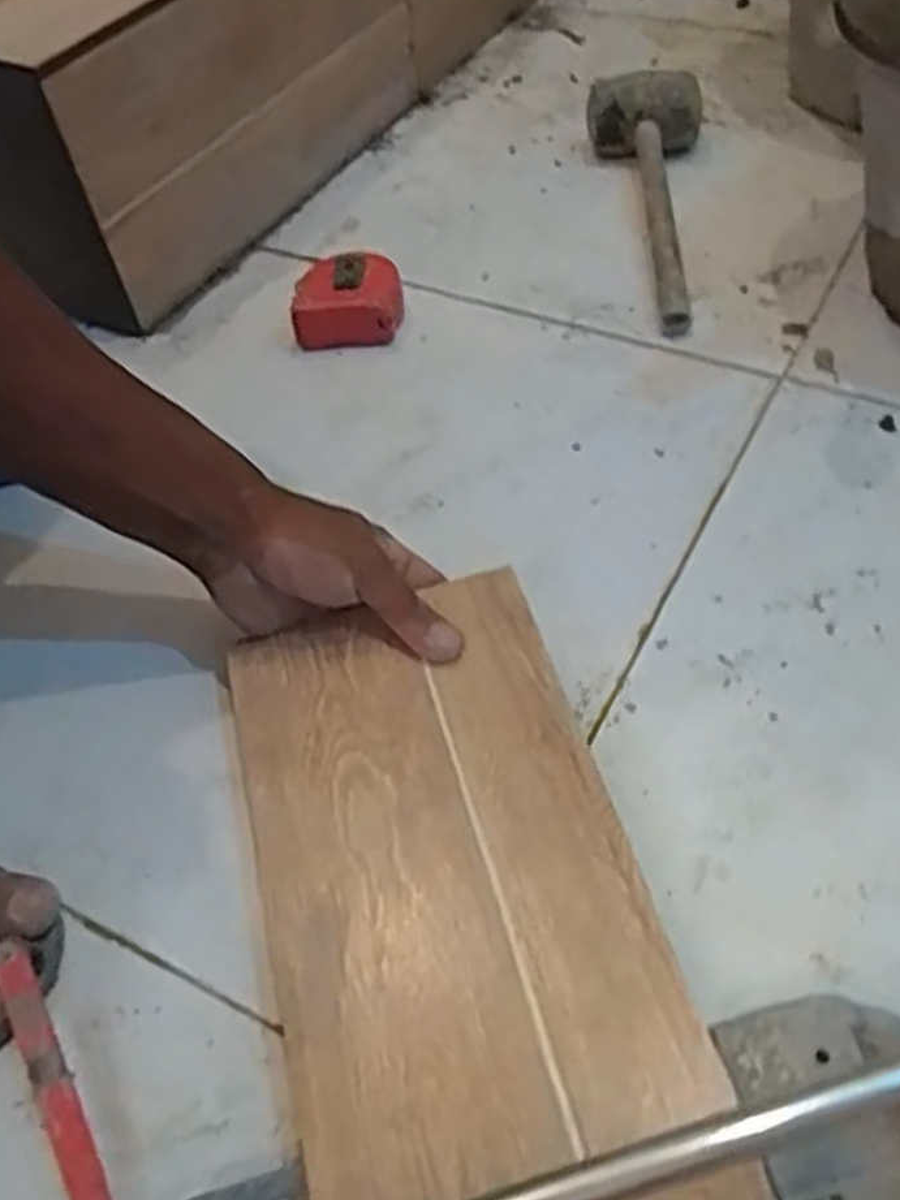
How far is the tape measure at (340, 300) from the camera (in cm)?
73.6
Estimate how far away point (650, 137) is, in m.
0.749
